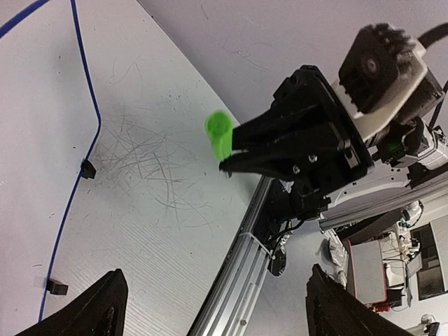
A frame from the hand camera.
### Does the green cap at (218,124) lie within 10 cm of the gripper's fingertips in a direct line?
yes

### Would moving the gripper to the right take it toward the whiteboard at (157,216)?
no

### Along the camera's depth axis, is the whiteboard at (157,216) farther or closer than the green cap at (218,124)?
farther

